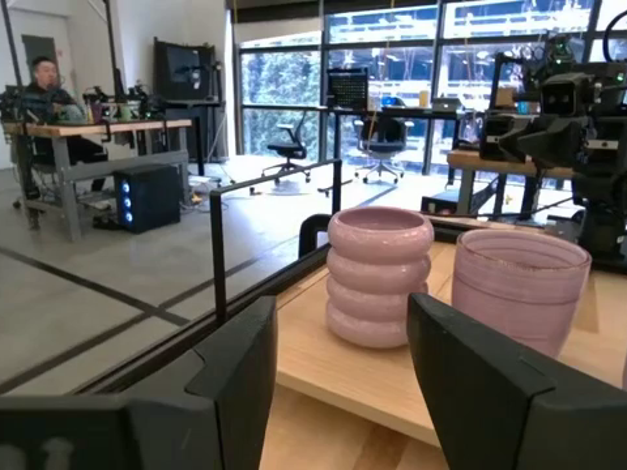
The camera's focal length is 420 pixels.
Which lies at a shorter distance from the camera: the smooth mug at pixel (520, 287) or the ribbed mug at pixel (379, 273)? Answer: the smooth mug
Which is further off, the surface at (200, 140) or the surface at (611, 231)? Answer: the surface at (200, 140)
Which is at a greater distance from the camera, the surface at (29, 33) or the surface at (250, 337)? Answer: the surface at (29, 33)
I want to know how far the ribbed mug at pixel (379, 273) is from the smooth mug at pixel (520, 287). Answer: 0.10 metres
